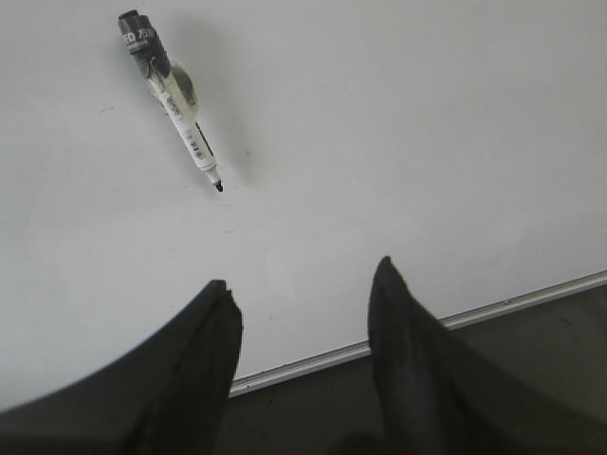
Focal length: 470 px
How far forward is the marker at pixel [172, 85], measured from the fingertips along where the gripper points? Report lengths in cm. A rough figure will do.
23 centimeters
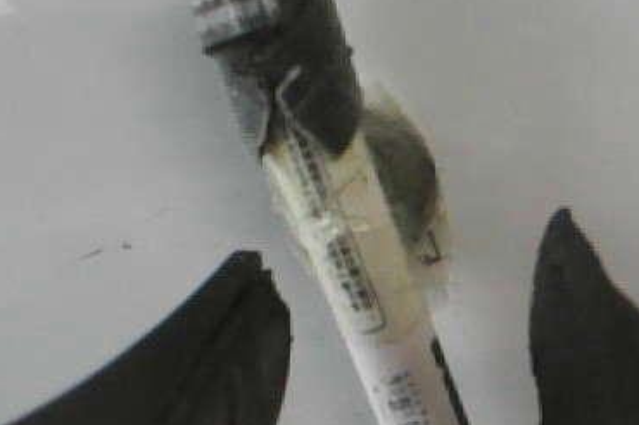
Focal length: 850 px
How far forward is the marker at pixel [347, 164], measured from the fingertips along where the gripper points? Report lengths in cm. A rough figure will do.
2 centimeters
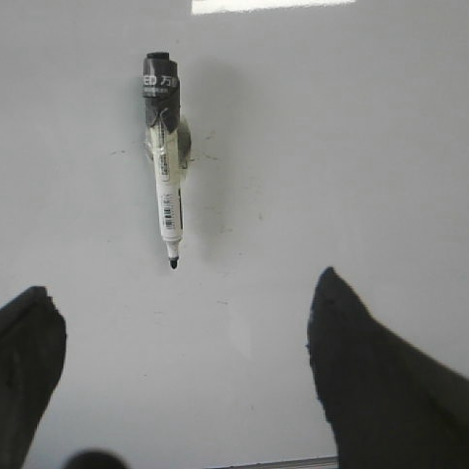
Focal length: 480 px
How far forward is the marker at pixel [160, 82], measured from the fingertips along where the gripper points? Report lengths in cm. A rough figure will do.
17 centimeters
